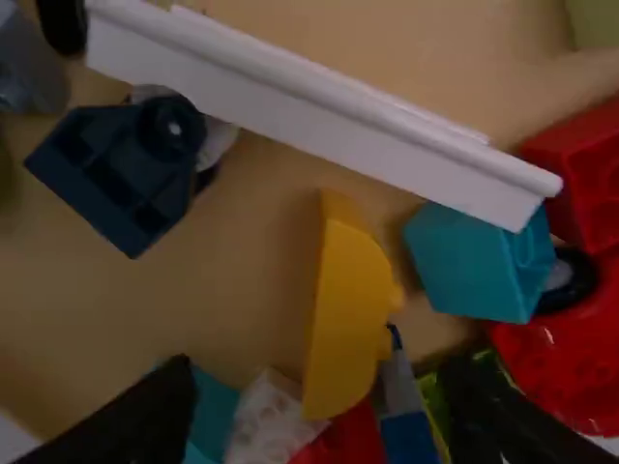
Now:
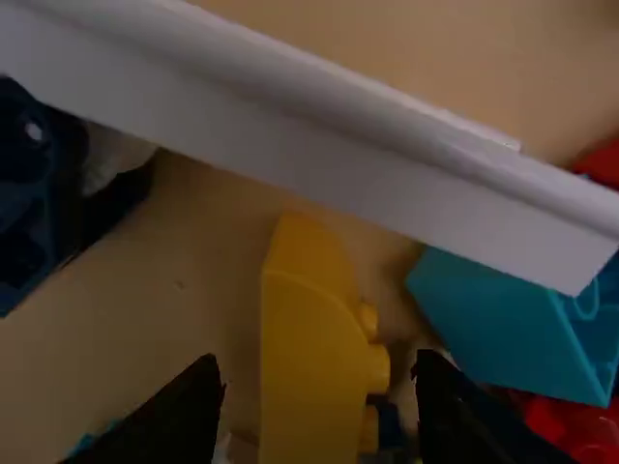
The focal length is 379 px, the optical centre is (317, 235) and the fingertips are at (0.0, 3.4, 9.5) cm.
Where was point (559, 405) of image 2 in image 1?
[515, 329]
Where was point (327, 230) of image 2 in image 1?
[347, 199]
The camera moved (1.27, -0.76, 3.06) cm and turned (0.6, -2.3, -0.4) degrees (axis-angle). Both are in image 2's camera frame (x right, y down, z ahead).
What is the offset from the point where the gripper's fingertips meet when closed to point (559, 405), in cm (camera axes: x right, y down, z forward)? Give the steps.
In image 1: (515, 329)
Lens distortion: small
With the camera's turn undone = (515, 329) rotated by (-0.6, 2.3, 0.4) degrees = (535, 337)
Shift in y = 337 - 405 = -68 px
Pixels from centre = 337 - 235 = 102 px
Depth = (focal length * move down - pixels from centre * move ahead) / shift = (379 * (-0.76) - 102 * 3.06) / (-68) = (-288.04 - 312.12) / (-68) = -600.16 / (-68) = 8.8 cm
Right of the camera = (x - centre x) * depth / focal length = (559 - 317) * 8.8 / 379 = 5.6 cm
Down from the camera = (y - centre y) * depth / focal length = (405 - 235) * 8.8 / 379 = 3.9 cm
From the fingertips = (right, down, depth) - fingertips = (5.6, 3.9, 8.8) - (0.0, 3.4, 9.5) = (5.6, 0.5, -0.7) cm
If I closed now, would that point be between the fingertips? no
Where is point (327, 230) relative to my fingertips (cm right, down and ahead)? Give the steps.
In image 1: (347, 199)
Lens distortion: small
With the camera's turn undone = (347, 199) rotated by (-0.6, 2.3, 0.4) degrees = (363, 203)
Shift in x = 363 - 327 = 36 px
Pixels from centre = 363 - 317 = 46 px
Depth = (focal length * move right - pixels from centre * move ahead) / shift = (379 * 1.27 - 46 * 3.06) / 36 = (481.33 - 140.76) / 36 = 340.57 / 36 = 9.5 cm
Right of the camera = (x - centre x) * depth / focal length = (327 - 317) * 9.5 / 379 = 0.3 cm
Down from the camera = (y - centre y) * depth / focal length = (230 - 235) * 9.5 / 379 = -0.1 cm
From the fingertips = (right, down, depth) - fingertips = (0.3, -0.1, 9.5) - (0.0, 3.4, 9.5) = (0.3, -3.5, 0.0) cm
If I closed now, would that point be between the fingertips? no
